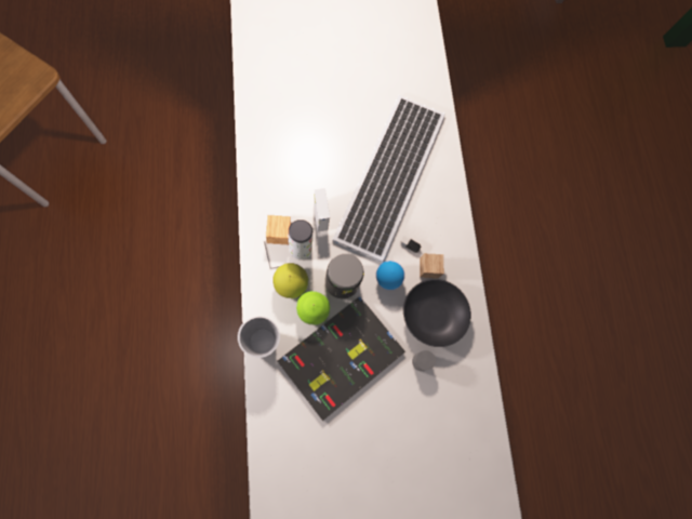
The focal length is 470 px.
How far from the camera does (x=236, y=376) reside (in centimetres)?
192.2

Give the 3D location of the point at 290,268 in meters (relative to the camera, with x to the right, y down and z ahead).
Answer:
(-0.122, 0.021, 1.027)

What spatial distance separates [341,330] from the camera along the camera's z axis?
1.058 meters

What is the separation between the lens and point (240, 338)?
962 mm

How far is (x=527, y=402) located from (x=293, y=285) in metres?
1.424

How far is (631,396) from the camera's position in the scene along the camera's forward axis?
204.5 centimetres

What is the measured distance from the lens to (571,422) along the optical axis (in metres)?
1.991

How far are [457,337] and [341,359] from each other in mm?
265

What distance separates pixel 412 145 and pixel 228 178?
1.196 metres

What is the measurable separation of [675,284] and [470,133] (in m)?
1.164

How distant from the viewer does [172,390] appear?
1884 mm

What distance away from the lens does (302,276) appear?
1029 mm

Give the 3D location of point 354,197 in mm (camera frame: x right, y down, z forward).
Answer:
(18, -149, 1150)

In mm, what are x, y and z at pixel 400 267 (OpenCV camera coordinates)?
(121, 19, 1064)

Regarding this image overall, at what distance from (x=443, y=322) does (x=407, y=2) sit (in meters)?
0.895

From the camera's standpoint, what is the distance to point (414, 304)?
3.588ft

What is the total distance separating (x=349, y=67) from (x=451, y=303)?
67.3 cm

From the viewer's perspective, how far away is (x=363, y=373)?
103.5 centimetres
